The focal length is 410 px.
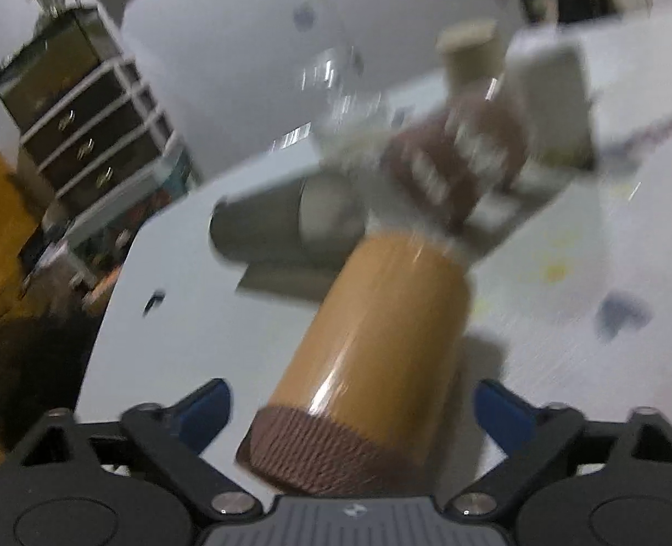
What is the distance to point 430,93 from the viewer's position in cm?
49.8

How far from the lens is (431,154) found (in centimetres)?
23.8

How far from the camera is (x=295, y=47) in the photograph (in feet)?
3.329

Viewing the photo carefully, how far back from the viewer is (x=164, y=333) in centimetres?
34.5

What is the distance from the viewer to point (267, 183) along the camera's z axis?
48.7cm

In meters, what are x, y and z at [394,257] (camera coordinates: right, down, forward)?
(0.026, -0.007, 0.179)

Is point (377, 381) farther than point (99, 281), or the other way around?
point (99, 281)

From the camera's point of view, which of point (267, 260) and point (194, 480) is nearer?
point (194, 480)

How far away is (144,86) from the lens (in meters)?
0.942

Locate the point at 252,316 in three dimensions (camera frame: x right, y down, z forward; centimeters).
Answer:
(-6.4, 3.3, 30.8)

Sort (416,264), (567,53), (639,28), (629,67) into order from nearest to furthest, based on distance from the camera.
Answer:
(416,264)
(567,53)
(629,67)
(639,28)

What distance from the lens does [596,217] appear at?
0.759 ft

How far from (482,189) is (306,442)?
0.676ft

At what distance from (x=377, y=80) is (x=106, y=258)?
0.894 meters

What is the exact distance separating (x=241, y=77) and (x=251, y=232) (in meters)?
0.935

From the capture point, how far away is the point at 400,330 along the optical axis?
15.7 centimetres

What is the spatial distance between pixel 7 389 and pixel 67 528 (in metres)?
0.839

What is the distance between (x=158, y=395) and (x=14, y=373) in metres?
0.590

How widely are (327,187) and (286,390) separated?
0.145 meters

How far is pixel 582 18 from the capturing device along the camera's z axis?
1.034 metres

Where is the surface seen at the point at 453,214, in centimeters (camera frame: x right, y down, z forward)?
(7.7, -3.9, 25.8)

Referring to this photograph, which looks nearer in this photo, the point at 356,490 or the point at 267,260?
the point at 356,490

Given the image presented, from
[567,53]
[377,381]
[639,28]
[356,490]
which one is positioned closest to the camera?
[356,490]
